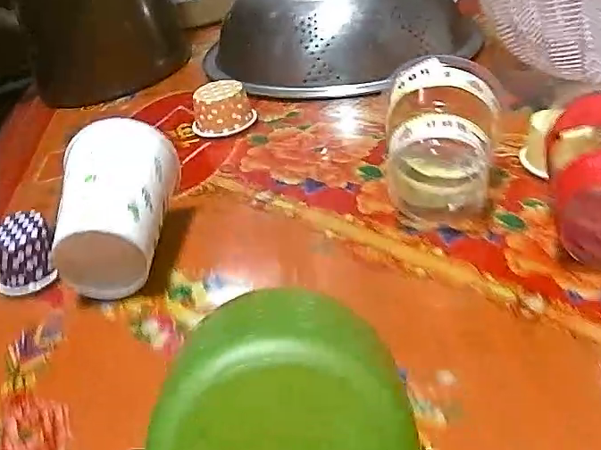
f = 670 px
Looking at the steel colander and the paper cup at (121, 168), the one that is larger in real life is the steel colander.
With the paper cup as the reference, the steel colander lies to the right in the picture.
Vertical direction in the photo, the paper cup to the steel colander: up.
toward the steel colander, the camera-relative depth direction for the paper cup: farther
